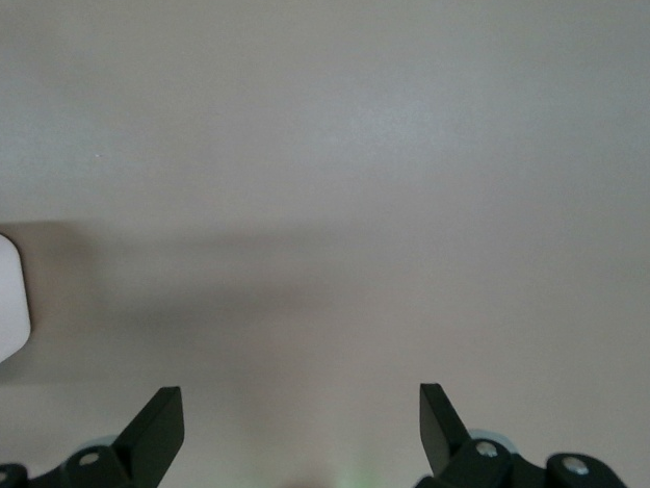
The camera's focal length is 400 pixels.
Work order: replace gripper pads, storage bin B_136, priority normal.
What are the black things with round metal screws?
They are the fingers of the gripper.
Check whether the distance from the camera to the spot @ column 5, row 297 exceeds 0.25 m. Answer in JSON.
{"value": true}
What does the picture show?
Two black gripper fingers reach in over a plain, pale greyish surface, with part of a white object at the left edge casting a soft shadow.
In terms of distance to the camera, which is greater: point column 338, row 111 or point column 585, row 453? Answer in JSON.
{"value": "point column 585, row 453"}
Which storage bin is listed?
The storage bin listed is B_136.
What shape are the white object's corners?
Its visible corners are rounded.
